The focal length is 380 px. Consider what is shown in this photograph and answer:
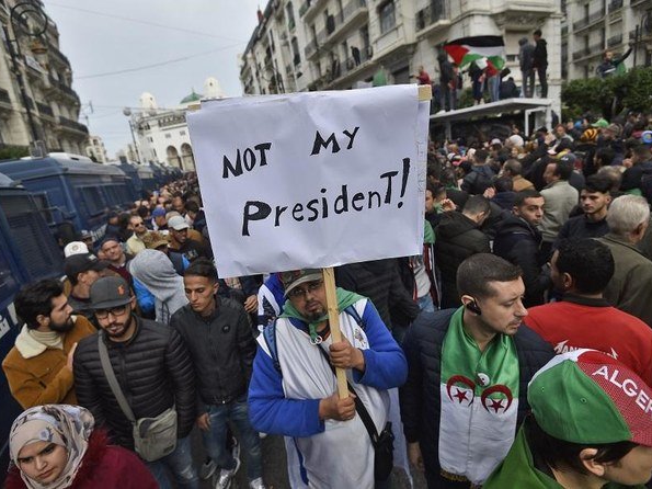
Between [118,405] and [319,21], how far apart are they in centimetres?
3880

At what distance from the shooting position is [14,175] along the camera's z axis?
7236 millimetres

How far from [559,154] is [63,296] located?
7.57m

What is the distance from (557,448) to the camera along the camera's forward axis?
1138 millimetres

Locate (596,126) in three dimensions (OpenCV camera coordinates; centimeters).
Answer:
(697, -303, 994)

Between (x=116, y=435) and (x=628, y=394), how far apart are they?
8.85 feet

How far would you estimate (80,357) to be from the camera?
226 centimetres

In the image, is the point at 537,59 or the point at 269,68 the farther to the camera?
the point at 269,68

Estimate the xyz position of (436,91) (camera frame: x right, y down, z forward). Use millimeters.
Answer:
(5518, -7623, 19212)

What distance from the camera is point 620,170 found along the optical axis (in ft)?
15.8

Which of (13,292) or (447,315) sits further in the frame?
(13,292)

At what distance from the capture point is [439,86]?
19.0 metres

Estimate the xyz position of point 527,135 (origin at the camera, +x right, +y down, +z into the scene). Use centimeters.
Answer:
(852, -461, 1630)

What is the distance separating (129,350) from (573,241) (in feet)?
8.62

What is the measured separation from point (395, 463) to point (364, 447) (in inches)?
26.3

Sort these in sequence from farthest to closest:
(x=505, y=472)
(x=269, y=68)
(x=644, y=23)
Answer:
1. (x=269, y=68)
2. (x=644, y=23)
3. (x=505, y=472)

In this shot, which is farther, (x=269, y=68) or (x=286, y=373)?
(x=269, y=68)

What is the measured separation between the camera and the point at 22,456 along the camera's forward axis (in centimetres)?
151

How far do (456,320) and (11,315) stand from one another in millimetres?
3546

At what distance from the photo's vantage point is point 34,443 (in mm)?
1520

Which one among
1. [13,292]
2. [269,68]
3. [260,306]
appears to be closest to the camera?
[260,306]

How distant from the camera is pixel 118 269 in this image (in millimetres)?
4330

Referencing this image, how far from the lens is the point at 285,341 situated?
1.82 m
